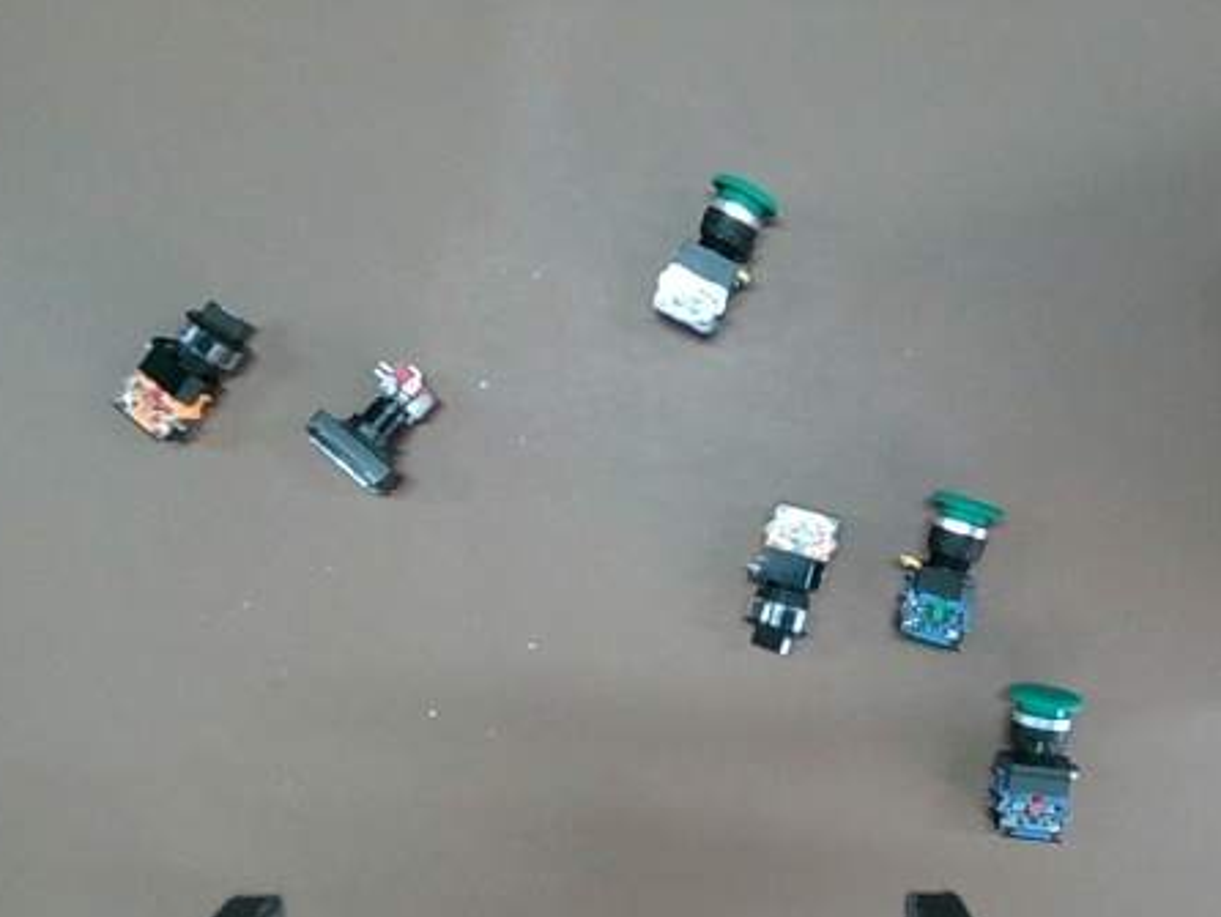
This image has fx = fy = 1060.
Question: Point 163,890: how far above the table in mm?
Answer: Its height is 0 mm.

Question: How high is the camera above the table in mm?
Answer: It's 571 mm up.

